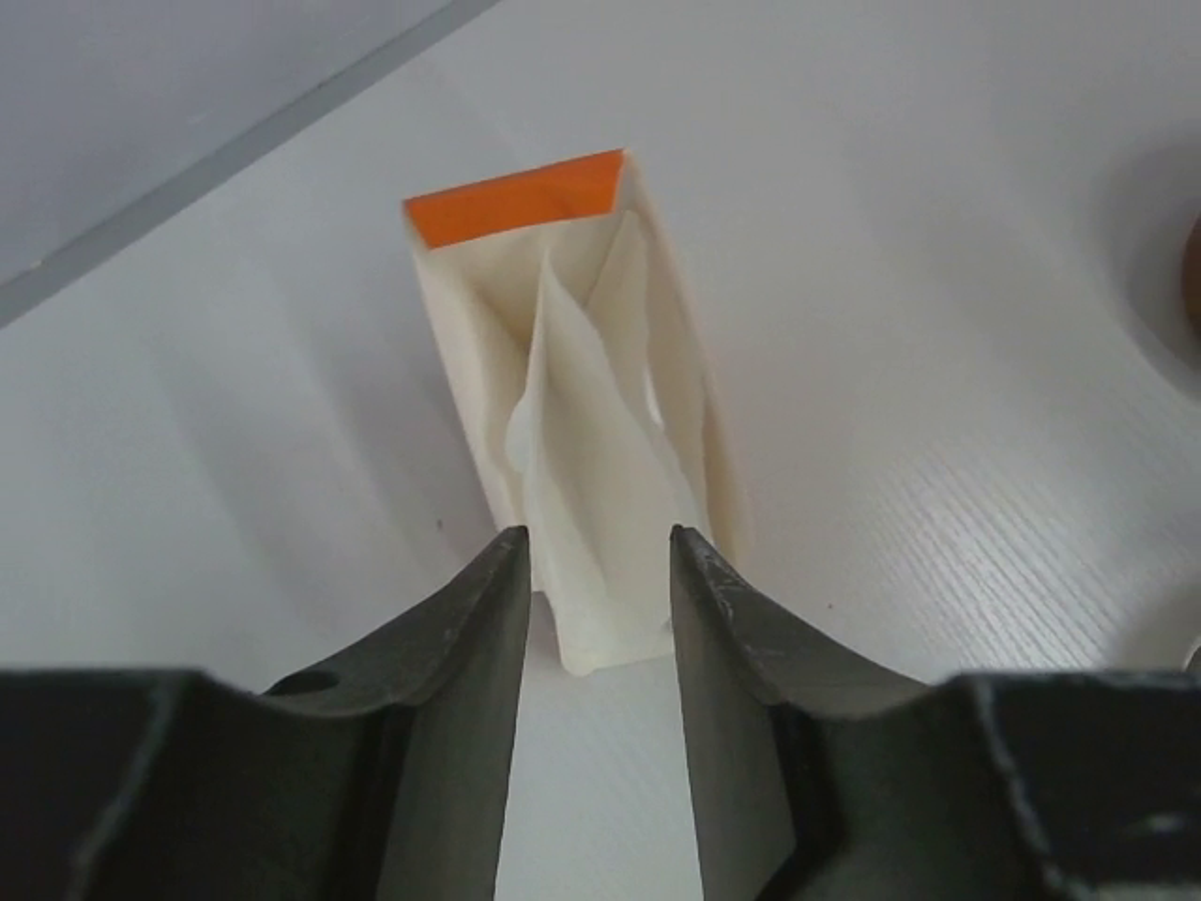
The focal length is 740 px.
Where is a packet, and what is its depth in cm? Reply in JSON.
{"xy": [520, 198], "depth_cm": 15.9}
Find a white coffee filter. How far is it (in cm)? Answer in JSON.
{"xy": [597, 425], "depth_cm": 18.3}
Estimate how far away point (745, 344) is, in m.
0.287
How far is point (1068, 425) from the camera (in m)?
0.274
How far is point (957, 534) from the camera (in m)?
0.269
